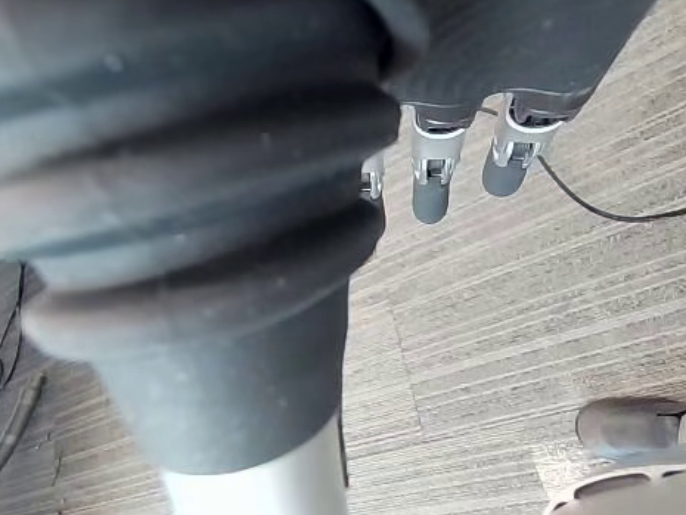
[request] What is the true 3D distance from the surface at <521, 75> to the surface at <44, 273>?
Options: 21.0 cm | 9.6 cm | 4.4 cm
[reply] 9.6 cm
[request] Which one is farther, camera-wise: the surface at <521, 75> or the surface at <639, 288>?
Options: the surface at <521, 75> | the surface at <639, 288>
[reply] the surface at <639, 288>
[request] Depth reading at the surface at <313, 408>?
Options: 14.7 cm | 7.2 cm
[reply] 7.2 cm
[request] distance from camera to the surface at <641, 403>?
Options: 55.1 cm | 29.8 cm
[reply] 55.1 cm
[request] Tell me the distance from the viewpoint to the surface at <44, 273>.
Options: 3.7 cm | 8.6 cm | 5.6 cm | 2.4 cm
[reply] 5.6 cm
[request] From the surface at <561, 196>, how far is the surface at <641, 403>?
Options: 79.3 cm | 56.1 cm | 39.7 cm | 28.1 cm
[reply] 28.1 cm
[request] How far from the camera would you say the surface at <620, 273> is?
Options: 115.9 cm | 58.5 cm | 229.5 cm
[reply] 58.5 cm
